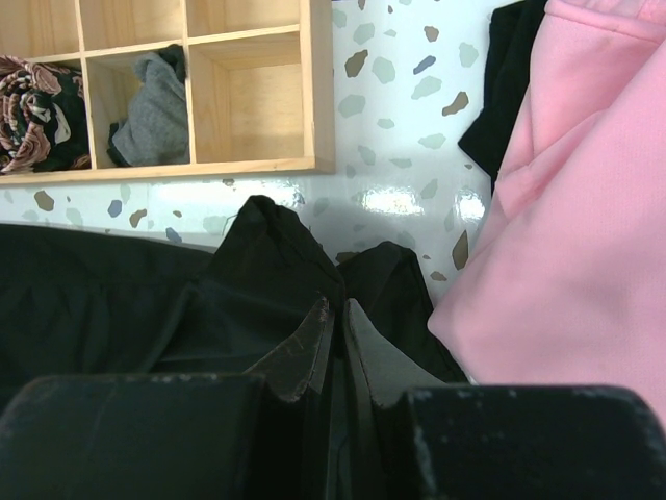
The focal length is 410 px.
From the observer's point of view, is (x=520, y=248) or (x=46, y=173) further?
(x=46, y=173)

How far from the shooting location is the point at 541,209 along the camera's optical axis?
0.20m

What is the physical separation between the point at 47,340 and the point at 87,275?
0.07m

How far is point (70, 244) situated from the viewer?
342 mm

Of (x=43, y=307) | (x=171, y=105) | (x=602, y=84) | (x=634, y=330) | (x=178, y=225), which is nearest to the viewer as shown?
(x=634, y=330)

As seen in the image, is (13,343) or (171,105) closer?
(171,105)

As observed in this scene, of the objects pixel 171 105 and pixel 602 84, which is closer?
pixel 602 84

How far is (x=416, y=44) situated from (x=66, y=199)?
1.001 feet

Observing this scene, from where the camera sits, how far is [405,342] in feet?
0.92

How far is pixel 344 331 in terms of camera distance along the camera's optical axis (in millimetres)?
111

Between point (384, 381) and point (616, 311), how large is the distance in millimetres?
167

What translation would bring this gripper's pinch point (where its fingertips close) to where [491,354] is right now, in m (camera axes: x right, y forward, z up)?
(0.084, 0.075, -0.036)

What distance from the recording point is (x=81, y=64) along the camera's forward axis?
10.59 inches

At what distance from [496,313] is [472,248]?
0.07 metres

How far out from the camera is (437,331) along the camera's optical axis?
25.6 centimetres

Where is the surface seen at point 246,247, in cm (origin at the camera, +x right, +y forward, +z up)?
(-5.2, 22.3, 0.5)

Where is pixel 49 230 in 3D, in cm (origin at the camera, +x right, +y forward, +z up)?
(-24.9, 34.5, 2.2)

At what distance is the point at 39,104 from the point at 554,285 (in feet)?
1.03

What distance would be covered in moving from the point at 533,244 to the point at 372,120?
0.14m

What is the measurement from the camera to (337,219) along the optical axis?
0.29m

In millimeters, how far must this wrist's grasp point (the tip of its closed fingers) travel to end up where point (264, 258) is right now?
86

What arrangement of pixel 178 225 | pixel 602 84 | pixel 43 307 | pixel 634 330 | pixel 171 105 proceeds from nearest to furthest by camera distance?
pixel 634 330, pixel 602 84, pixel 171 105, pixel 178 225, pixel 43 307

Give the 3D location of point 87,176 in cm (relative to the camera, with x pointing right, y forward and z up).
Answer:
(-17.0, 27.1, 5.3)

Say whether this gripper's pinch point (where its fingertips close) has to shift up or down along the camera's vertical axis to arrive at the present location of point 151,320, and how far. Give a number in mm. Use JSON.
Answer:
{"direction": "down", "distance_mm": 32}

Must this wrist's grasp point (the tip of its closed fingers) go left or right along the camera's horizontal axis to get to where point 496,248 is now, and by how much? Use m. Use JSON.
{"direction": "right", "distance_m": 0.086}

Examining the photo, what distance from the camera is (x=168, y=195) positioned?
321mm

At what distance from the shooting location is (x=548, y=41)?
0.21 meters
